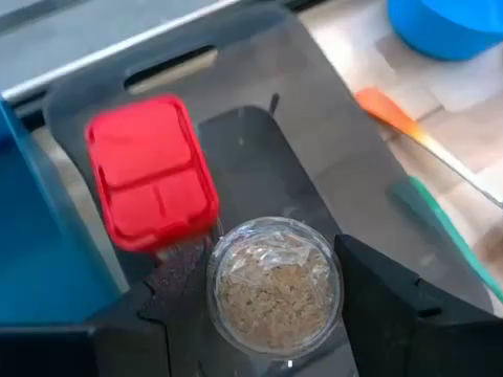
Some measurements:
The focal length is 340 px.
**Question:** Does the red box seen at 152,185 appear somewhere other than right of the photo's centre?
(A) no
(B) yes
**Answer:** (B)

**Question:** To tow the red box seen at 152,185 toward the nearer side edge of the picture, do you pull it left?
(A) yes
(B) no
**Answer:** (A)

